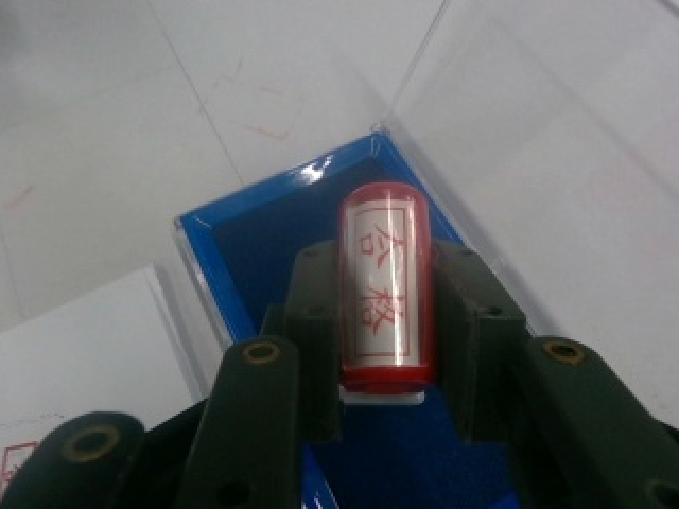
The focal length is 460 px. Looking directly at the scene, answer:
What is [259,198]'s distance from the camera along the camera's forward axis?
0.165m

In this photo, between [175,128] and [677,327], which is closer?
[677,327]

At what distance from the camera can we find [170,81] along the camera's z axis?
21.0cm

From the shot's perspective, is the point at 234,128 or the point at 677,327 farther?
the point at 234,128

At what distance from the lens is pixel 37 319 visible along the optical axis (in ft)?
0.516

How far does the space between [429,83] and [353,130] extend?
4.4cm

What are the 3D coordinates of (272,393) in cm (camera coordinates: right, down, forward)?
(-0.9, 1.9, 6.3)

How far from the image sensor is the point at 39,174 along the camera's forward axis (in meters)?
0.189

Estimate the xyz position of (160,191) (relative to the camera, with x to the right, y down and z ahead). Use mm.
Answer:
(-72, -25, 185)

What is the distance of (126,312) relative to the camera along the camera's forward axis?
0.517 ft

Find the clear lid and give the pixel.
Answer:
(616, 160)

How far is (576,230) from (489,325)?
0.401 ft

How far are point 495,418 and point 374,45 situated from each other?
7.48 inches

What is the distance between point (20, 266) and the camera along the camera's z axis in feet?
0.563

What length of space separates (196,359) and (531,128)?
163 millimetres

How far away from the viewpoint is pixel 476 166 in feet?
0.617

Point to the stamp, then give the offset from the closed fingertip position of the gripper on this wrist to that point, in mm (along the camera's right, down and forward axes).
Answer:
(382, 287), offset (-1, -2, -19)

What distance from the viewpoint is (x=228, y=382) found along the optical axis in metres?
0.065

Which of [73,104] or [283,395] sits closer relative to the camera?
[283,395]
